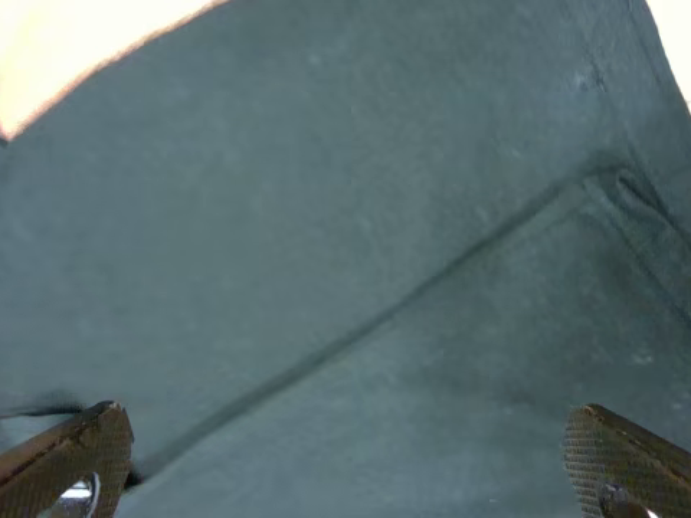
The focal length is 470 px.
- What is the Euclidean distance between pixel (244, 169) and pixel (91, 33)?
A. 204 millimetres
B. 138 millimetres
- B. 138 millimetres
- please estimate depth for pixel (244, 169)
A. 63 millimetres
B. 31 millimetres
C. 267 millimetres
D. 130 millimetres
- C. 267 millimetres
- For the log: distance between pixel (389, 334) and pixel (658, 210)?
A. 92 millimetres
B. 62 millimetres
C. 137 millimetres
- C. 137 millimetres
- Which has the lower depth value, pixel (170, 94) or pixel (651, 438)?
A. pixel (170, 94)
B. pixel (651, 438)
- B. pixel (651, 438)
